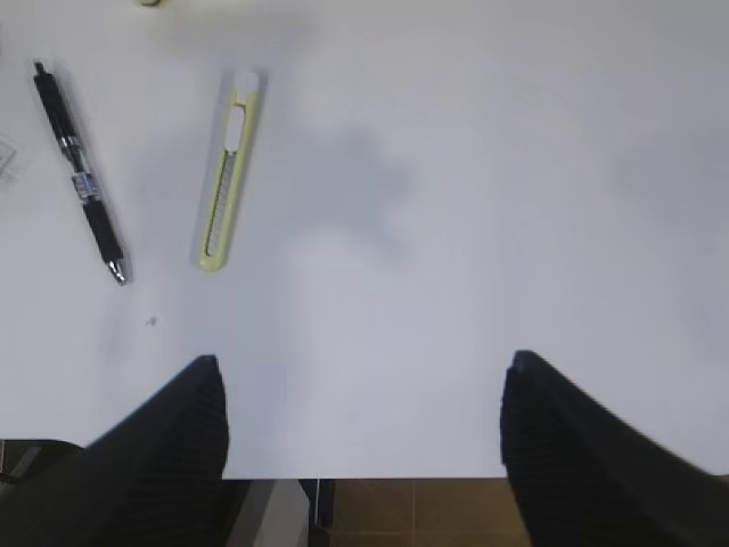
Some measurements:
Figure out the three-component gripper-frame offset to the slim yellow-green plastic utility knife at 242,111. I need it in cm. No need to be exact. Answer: 7 cm left, then 1 cm up, then 25 cm forward.
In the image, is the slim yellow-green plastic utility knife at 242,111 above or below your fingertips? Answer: Above.
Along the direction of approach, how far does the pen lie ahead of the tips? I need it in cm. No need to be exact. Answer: About 23 cm.
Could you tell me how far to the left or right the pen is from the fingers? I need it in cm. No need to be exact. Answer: 16 cm left.
